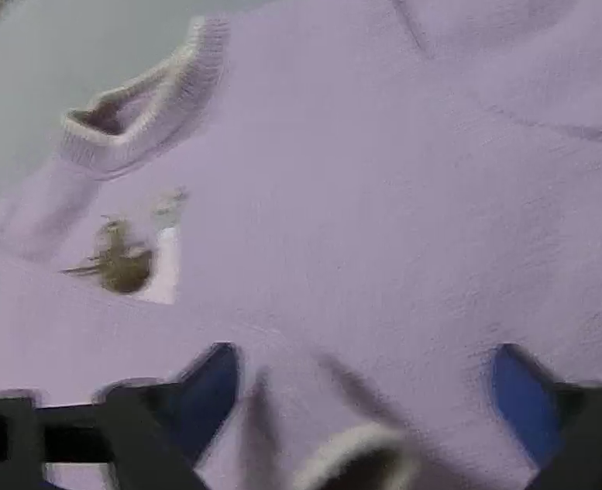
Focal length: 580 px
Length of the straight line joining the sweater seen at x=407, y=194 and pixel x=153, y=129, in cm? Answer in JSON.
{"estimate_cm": 16.6}

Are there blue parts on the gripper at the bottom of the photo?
Yes, the gripper has blue parts.

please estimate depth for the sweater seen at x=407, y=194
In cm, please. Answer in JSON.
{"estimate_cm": 17.6}

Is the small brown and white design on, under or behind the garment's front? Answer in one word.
On

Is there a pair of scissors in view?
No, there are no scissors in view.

